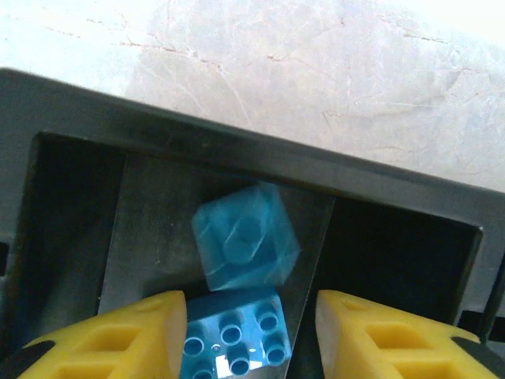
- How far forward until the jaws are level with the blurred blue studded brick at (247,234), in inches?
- About 1.6 in
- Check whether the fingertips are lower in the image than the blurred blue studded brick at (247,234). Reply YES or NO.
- YES
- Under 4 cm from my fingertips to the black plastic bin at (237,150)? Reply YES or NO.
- NO
